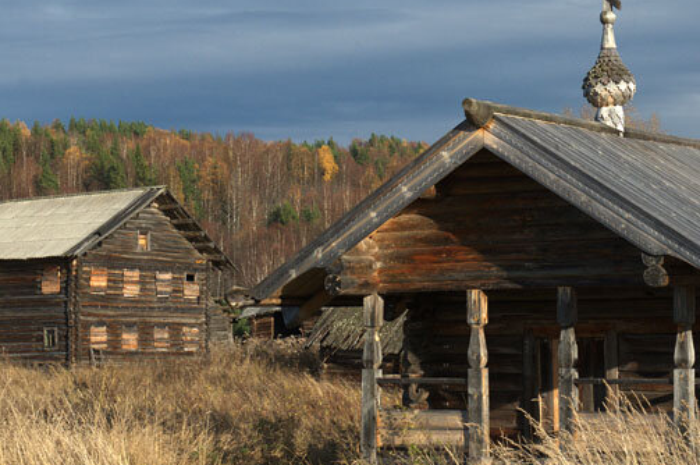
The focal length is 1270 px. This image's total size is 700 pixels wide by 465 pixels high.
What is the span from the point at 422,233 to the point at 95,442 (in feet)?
15.5

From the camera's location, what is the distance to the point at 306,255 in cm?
1403

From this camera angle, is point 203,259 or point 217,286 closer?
point 203,259

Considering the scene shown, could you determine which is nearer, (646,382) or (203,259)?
(646,382)

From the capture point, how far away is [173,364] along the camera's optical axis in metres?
37.3

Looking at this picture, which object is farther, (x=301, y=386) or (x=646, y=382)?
(x=301, y=386)

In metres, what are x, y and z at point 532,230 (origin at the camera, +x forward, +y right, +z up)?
(13.27, 1.91, 0.02)

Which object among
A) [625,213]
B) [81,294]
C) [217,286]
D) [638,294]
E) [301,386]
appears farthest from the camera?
[217,286]

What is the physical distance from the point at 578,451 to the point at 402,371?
7.17 meters

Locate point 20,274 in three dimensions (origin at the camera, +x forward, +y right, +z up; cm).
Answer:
(4072, -1061, -137)

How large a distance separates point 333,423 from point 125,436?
5762 mm

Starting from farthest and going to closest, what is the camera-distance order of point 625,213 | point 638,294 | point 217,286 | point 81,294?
point 217,286, point 81,294, point 638,294, point 625,213

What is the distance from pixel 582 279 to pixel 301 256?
126 inches

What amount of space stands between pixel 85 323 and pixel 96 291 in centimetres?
113

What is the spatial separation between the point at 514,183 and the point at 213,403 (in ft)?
31.5

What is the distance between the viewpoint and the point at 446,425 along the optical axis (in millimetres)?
14312

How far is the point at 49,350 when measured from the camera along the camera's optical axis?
3984 centimetres

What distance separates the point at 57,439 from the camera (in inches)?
434

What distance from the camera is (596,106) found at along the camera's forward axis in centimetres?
1864

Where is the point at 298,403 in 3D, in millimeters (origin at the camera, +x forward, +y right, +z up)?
(21275, -867, -2872)

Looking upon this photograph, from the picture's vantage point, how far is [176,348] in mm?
43176

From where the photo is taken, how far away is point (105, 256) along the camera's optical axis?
4068 centimetres

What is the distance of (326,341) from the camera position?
111 feet
